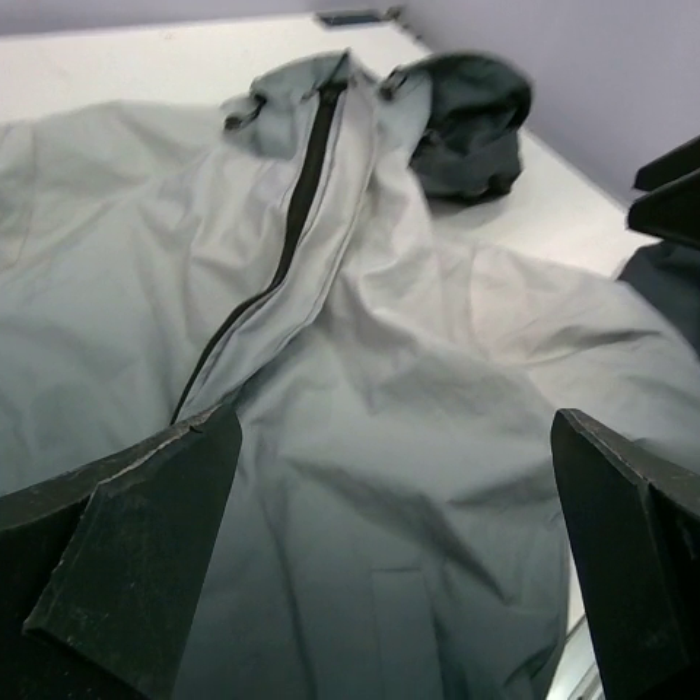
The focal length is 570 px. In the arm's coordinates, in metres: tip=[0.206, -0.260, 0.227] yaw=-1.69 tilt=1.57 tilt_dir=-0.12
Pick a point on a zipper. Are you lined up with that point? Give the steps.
Zipper: pixel (328, 94)
Going straight down, the gripper lands at: (293, 612)
Gap right in the image ≈ -0.034 m (as if seen from straight overhead; perspective puts the point's pixel right of the landing spot)
Gap up in the image ≈ 0.402 m
Image right, in the arm's axes = (cos(yaw), sin(yaw)) = (cos(-1.69), sin(-1.69)) = (-0.119, -0.993)
Image up, in the arm's axes = (-sin(yaw), cos(yaw)) = (0.993, -0.119)
Move = gap right · image right + gap up · image up = -0.034 · (-0.119, -0.993) + 0.402 · (0.993, -0.119) = (0.403, -0.014) m
Goal = tip + move = (0.206, -0.260) + (0.403, -0.014) = (0.609, -0.274) m
Distance to move = √(0.403² + (-0.014)²) = 0.403 m
Lined up (within 0.02 m)? 0.403 ≥ 0.02, so no
